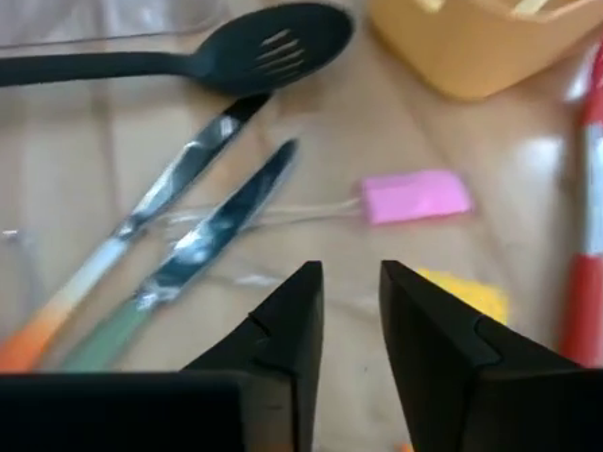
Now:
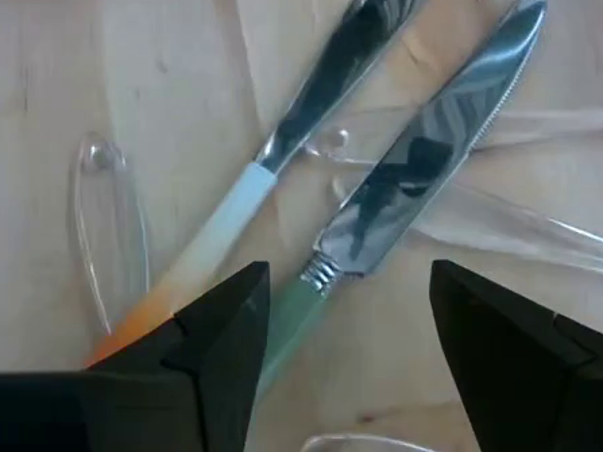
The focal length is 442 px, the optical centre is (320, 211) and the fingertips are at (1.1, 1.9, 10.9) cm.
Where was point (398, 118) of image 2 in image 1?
[206, 210]
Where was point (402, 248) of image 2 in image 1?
[199, 284]
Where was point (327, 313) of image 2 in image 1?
[143, 327]
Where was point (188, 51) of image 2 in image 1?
[79, 176]
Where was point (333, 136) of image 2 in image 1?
[165, 222]
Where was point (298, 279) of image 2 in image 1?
[130, 303]
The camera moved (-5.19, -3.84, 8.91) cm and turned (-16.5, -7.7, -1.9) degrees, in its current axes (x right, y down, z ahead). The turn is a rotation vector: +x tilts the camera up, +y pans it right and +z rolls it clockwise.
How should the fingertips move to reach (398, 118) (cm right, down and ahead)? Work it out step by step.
Same point in image 1: (206, 210)
Lens distortion: small
Without the rotation = (206, 210) rotated by (16.5, 7.7, 1.9) degrees = (267, 78)
Disparity in x = 267 - 398 = -131 px
Pixels from centre = 267 - 320 = -53 px
Depth = (focal length · move right - pixels from centre · move ahead) / disparity = (442 · (-5.19) - (-53) · 8.91) / (-131) = (-2293.98 - (-472.23)) / (-131) = -1821.75 / (-131) = 13.9 cm
Right of the camera = (x - centre x) · depth / focal length = (398 - 320) · 13.9 / 442 = 2.5 cm
Down from the camera = (y - centre y) · depth / focal length = (118 - 211) · 13.9 / 442 = -2.9 cm
From the fingertips = (right, down, depth) - fingertips = (2.5, -2.9, 13.9) - (1.1, 1.9, 10.9) = (1.4, -4.8, 3.0) cm
Between the fingers? no
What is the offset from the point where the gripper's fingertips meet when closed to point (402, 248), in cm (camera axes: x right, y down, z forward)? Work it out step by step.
Same point in image 1: (199, 284)
Lens distortion: small
Without the rotation = (199, 284) rotated by (16.5, 7.7, 1.9) degrees = (262, 152)
Disparity in x = 262 - 402 = -140 px
Pixels from centre = 262 - 320 = -58 px
Depth = (focal length · move right - pixels from centre · move ahead) / disparity = (442 · (-5.19) - (-58) · 8.91) / (-140) = (-2293.98 - (-516.78)) / (-140) = -1777.2 / (-140) = 12.7 cm
Right of the camera = (x - centre x) · depth / focal length = (402 - 320) · 12.7 / 442 = 2.4 cm
Down from the camera = (y - centre y) · depth / focal length = (248 - 211) · 12.7 / 442 = 1.1 cm
From the fingertips = (right, down, depth) - fingertips = (2.4, 1.1, 12.7) - (1.1, 1.9, 10.9) = (1.3, -0.8, 1.8) cm
Between the fingers? no
